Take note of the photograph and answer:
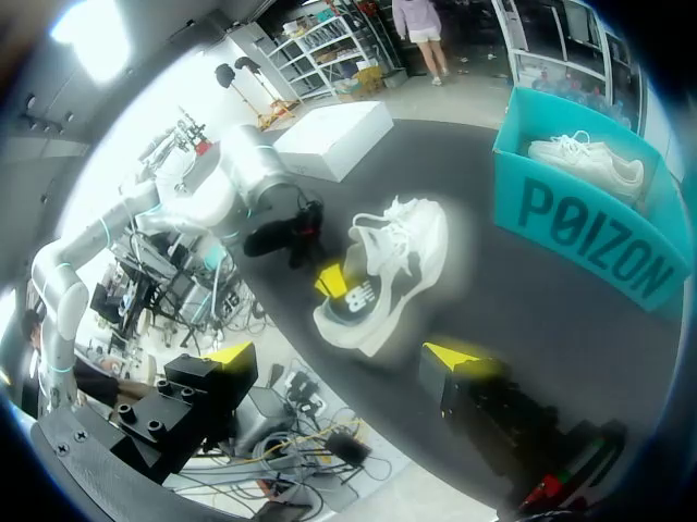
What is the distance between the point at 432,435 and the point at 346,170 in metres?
0.624

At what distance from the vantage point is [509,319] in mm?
264

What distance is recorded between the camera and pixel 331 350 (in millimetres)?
380

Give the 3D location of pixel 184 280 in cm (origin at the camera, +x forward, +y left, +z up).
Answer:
(168.2, 137.0, -14.2)

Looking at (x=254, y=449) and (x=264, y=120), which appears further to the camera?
(x=264, y=120)

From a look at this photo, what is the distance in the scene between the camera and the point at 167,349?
2.118 m

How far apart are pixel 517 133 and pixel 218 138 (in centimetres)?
474.1

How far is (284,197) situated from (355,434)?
992 millimetres

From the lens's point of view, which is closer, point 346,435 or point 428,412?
point 428,412

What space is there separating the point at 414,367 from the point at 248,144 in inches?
17.82

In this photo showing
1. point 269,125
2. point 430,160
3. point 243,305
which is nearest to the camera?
point 430,160

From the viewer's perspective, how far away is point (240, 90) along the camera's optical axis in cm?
326.1

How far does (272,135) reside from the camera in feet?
3.910

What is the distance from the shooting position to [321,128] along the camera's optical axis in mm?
622

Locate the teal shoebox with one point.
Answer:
(592, 235)

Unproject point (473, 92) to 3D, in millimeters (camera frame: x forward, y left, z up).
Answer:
(1757, -1523, 1968)

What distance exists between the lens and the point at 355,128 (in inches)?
21.68

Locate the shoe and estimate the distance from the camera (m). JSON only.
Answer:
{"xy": [387, 266], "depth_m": 0.299}

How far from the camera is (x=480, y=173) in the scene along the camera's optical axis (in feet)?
1.310
